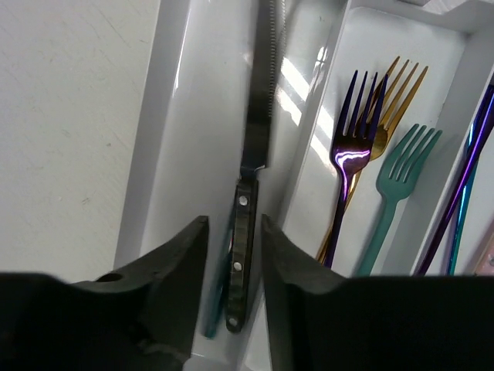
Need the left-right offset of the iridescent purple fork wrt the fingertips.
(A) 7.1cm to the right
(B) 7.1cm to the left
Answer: (A)
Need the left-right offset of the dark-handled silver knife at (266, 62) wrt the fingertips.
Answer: 1.7cm to the right
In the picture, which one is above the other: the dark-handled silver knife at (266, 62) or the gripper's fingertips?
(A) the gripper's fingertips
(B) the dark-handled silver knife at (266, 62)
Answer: (B)
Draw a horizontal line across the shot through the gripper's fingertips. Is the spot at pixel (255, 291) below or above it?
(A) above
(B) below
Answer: (B)
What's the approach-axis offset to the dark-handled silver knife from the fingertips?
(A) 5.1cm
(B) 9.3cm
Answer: (B)
